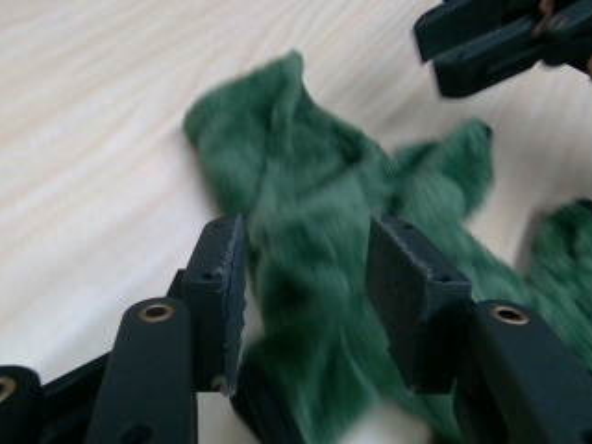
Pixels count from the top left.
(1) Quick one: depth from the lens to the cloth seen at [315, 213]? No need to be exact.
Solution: 0.17 m
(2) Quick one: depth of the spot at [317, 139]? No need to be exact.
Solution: 0.21 m
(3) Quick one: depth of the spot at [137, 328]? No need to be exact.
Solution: 0.06 m
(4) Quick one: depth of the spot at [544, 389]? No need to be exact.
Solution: 0.05 m
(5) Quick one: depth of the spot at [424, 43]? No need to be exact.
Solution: 0.21 m
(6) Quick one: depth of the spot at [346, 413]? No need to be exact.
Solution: 0.16 m
